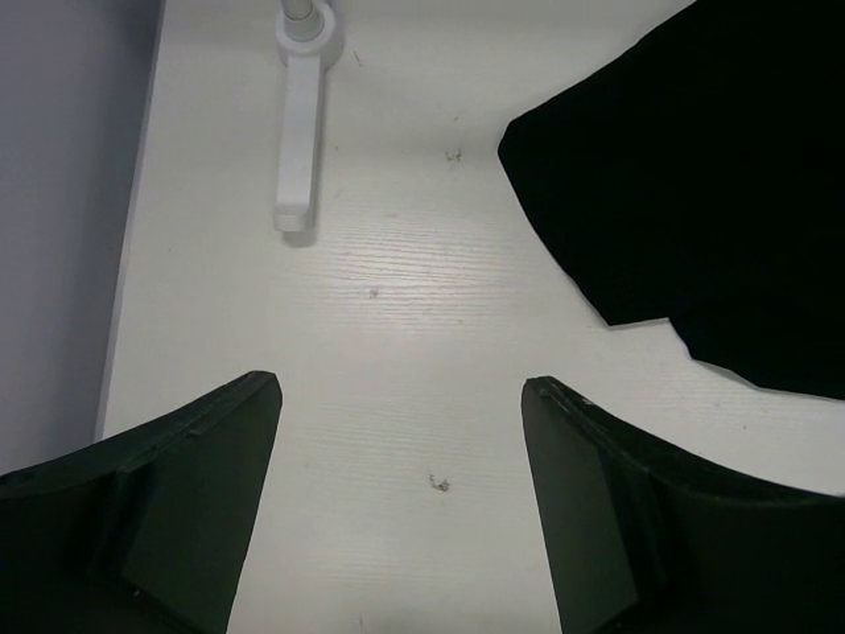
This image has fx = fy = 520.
How far would the fingers have to move in a straight line to touch the black cloth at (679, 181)?
A. 14 inches
B. 6 inches

A

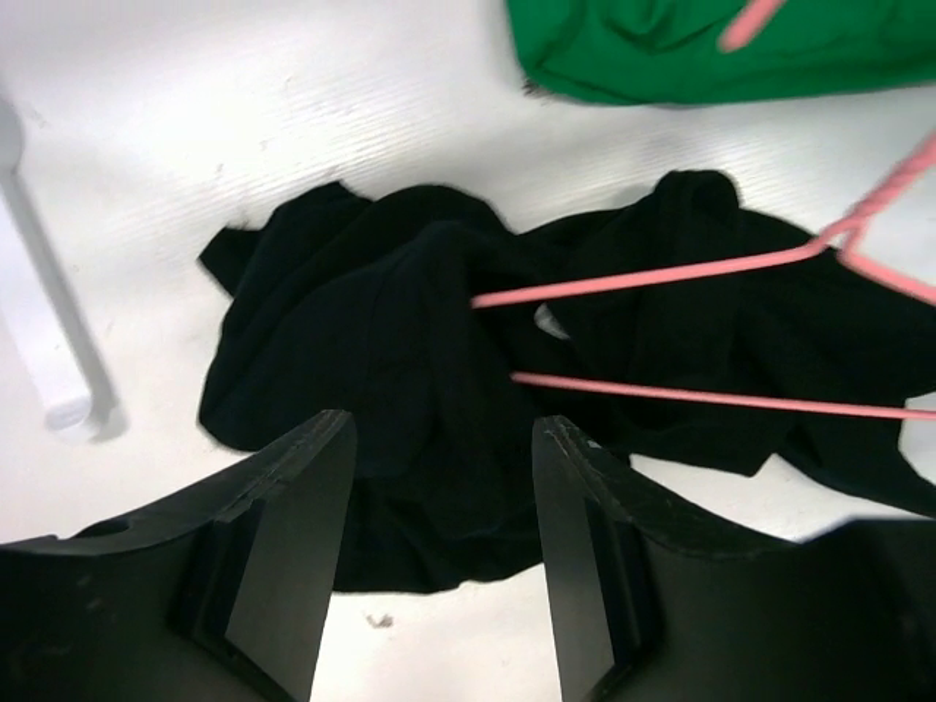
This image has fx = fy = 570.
How far would the fingers have to move in a straight line to touch the green t-shirt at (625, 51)?
A. 11 inches
B. 4 inches
C. 7 inches

A

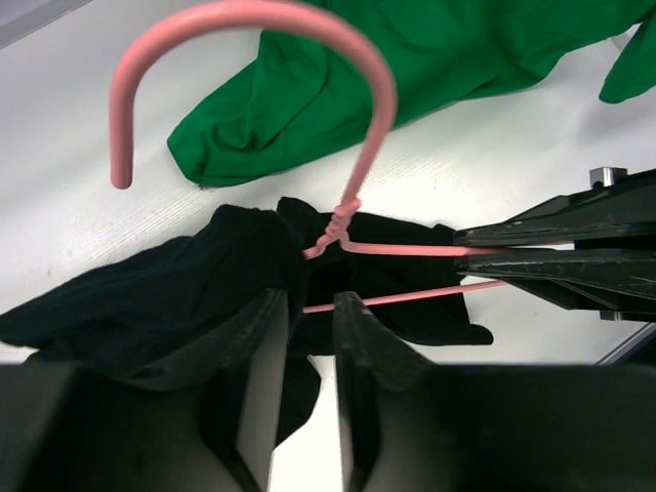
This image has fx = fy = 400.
How far would the fingers have to move in a straight line to touch the black cloth at (438, 320)?
A. 21 inches
B. 12 inches

B

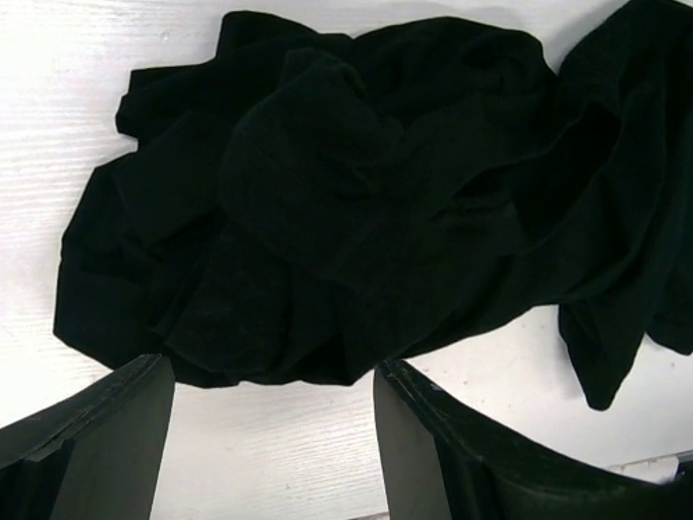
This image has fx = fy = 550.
How far would the fingers have to move in a straight line to touch the black cloth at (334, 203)?
A. 3 inches
B. 2 inches

A

